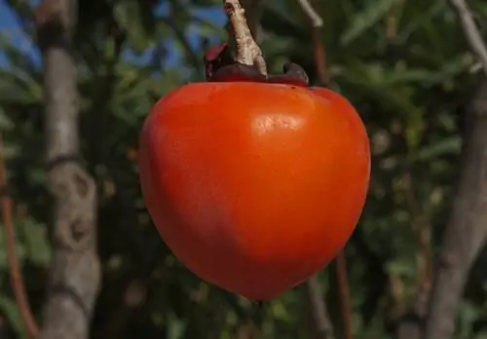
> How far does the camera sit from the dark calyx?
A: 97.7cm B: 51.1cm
B
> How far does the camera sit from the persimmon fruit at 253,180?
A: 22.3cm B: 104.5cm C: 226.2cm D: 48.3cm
D
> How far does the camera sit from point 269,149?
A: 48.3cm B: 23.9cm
A
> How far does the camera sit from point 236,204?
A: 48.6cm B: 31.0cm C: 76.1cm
A
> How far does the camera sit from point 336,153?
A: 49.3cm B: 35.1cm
A
